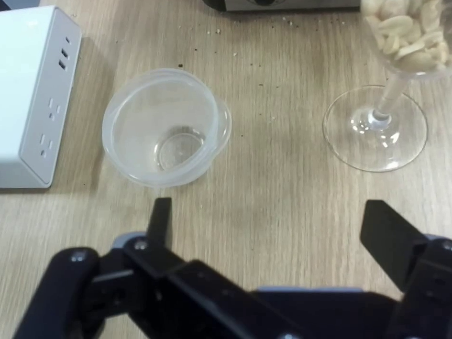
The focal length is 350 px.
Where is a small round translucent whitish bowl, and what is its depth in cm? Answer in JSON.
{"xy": [167, 118], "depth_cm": 31.2}
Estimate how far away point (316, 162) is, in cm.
28.5
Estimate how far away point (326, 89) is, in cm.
30.6
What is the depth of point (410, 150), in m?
0.27
